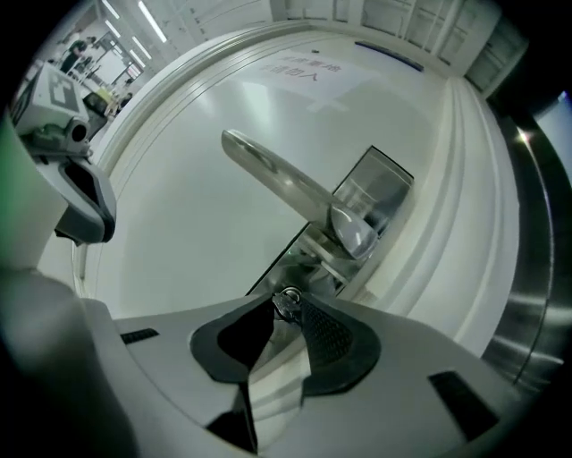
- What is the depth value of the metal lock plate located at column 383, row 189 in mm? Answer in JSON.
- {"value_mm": 131}
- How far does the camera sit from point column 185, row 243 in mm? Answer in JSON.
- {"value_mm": 159}
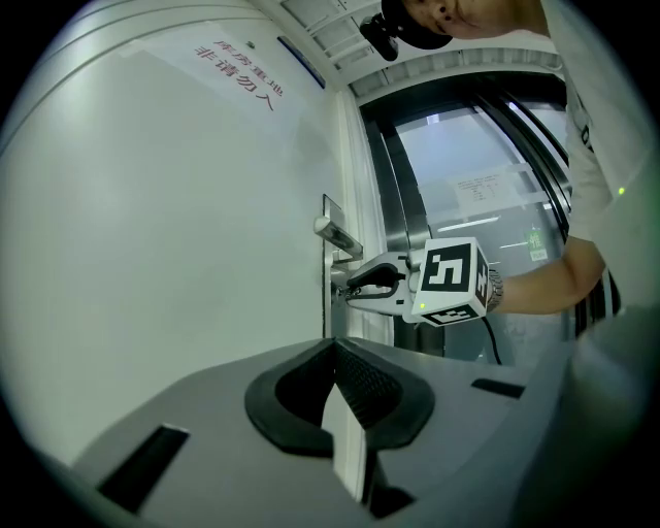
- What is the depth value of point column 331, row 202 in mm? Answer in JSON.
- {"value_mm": 321}
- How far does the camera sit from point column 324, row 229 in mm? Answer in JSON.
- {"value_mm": 173}
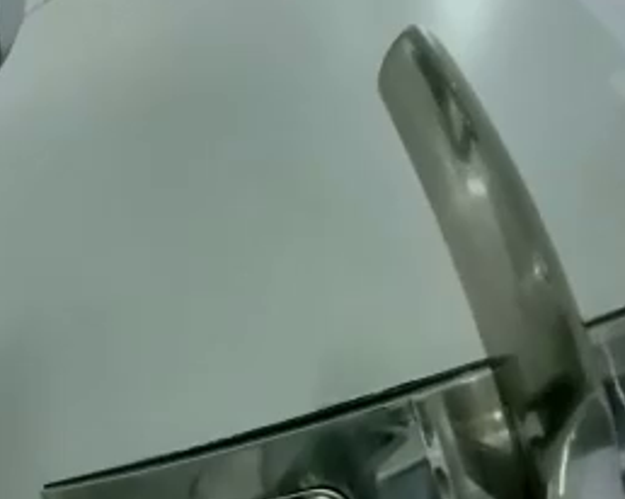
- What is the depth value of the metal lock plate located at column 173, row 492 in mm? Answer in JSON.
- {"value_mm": 121}
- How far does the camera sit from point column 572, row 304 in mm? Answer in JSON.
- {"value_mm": 68}
